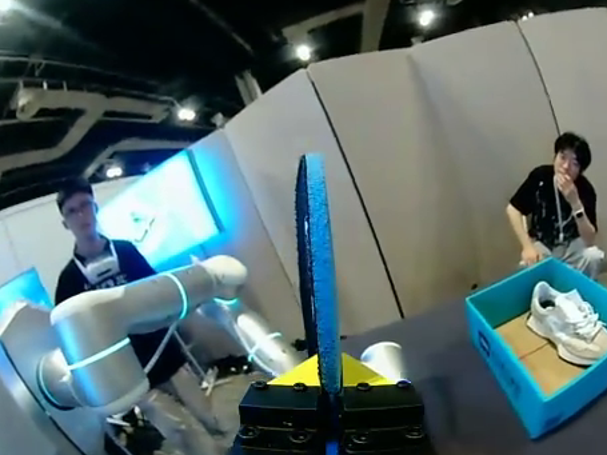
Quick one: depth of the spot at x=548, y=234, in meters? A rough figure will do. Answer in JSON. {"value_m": 1.09}
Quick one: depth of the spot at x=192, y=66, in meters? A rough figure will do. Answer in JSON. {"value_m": 3.84}
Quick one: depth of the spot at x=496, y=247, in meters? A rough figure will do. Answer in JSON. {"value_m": 1.63}
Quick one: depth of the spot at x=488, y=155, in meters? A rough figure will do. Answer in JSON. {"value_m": 1.47}
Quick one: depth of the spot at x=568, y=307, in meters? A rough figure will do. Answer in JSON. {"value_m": 0.39}
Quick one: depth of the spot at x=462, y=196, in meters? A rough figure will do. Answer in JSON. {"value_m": 1.65}
